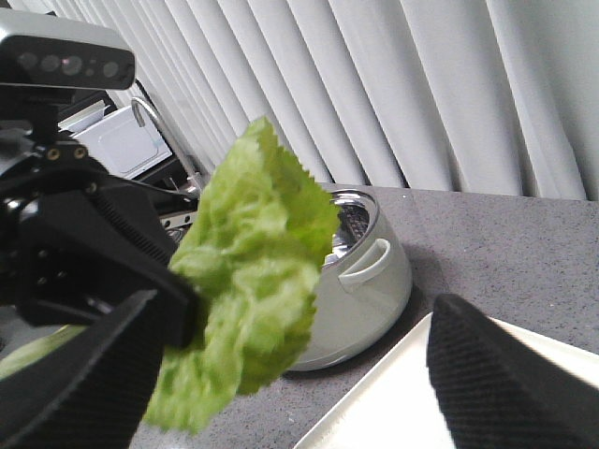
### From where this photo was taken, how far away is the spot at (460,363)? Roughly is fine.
roughly 10 cm

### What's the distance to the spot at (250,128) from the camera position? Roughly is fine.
roughly 16 cm

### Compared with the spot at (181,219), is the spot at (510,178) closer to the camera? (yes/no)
no

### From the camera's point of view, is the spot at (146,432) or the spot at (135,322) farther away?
the spot at (146,432)

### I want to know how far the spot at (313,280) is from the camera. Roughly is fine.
roughly 14 cm

